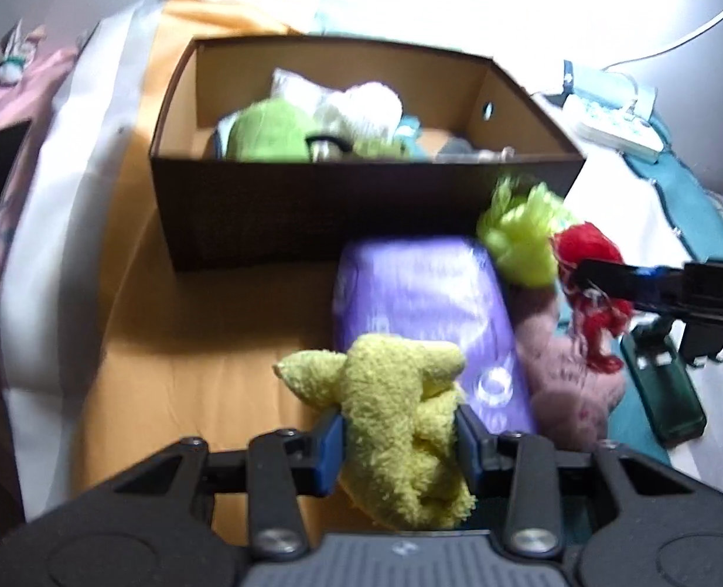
The vector from the purple plastic packet located at (x=424, y=299) to the surface at (x=677, y=117) has a length of 0.891 meters.
The additional distance from the camera to the surface at (x=677, y=117), beyond the green plush located at (x=272, y=135), is 0.423 meters.
The depth of the surface at (x=640, y=306) is 0.176 meters.
From where the picture was taken, the purple plastic packet located at (x=424, y=299) is about 0.256 meters away.
Measured from the camera, the fuzzy yellow terry-cloth toy located at (x=395, y=422) is 0.134 meters away.
